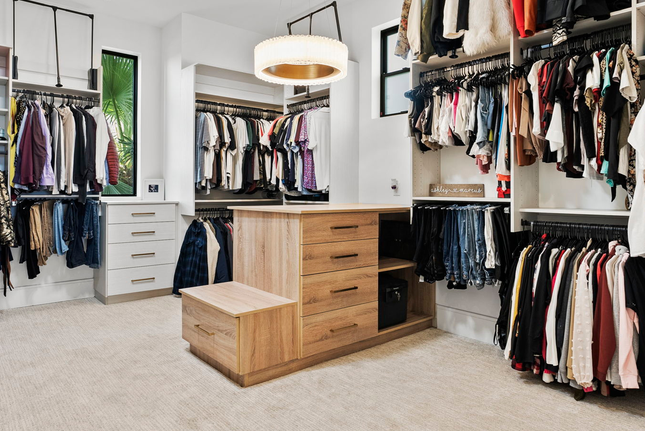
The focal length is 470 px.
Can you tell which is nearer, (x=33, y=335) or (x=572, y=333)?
(x=572, y=333)

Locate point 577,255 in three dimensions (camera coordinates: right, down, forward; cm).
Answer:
(129, 20, 249)

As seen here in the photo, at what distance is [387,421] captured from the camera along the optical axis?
2.18 meters

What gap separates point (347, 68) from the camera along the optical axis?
11.8 feet

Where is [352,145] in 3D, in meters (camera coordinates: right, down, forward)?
(0.25, -0.62, 4.12)

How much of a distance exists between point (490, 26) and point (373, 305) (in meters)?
1.84

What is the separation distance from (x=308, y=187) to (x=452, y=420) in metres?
2.68

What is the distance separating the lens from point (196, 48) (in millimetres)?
4629

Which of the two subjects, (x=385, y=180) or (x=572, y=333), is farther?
(x=385, y=180)

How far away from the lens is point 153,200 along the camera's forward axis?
15.5 feet

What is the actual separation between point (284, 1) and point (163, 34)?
1468 mm

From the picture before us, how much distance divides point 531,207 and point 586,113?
0.73 m

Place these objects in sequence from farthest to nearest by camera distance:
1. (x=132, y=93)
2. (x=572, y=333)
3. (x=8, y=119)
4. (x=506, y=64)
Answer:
(x=132, y=93)
(x=8, y=119)
(x=506, y=64)
(x=572, y=333)

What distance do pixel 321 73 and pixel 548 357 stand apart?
7.92ft

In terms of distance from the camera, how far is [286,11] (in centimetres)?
454

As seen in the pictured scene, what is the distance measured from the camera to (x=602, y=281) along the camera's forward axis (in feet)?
7.72

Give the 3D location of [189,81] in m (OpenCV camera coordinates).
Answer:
(-1.29, -1.29, 4.44)

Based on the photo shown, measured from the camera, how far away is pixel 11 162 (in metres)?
3.71

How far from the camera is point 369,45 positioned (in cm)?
408

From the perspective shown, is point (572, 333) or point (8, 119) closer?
point (572, 333)

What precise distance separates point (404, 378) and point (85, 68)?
4001mm

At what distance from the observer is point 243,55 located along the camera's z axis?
4982mm

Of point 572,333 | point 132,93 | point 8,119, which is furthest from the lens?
point 132,93
